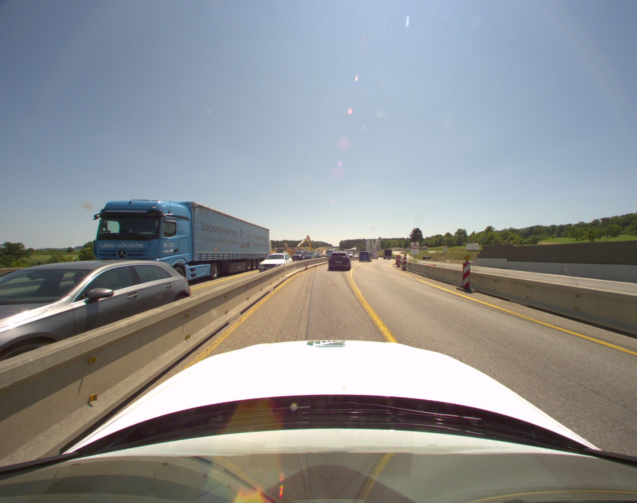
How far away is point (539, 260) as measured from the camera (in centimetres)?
4216

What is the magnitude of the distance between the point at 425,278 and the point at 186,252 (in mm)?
12996

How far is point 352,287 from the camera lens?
33.7 feet

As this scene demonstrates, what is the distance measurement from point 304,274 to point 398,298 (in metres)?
9.04

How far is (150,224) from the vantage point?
10547 millimetres

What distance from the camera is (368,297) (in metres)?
7.88

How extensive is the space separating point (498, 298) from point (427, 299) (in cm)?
278

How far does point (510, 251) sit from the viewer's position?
4874cm

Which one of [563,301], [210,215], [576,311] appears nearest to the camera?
[576,311]

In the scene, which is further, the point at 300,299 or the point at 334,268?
the point at 334,268

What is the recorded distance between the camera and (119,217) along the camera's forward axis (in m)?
9.34

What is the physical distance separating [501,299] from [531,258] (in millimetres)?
48071

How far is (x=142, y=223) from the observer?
10482 mm

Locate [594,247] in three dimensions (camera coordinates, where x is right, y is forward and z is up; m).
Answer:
(38.28, 33.55, 0.29)

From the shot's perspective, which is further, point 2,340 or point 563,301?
point 563,301

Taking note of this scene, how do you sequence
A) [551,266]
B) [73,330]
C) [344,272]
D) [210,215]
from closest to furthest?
[73,330]
[210,215]
[344,272]
[551,266]

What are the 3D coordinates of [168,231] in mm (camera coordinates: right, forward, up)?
(-6445, 9934, 779)

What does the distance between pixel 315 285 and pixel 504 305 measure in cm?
674

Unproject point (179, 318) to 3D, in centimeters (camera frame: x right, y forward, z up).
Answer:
(-211, 350, -99)

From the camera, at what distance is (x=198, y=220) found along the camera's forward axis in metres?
12.2

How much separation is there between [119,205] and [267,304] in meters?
7.72

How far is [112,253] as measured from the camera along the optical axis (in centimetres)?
908

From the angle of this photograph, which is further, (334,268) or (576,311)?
(334,268)
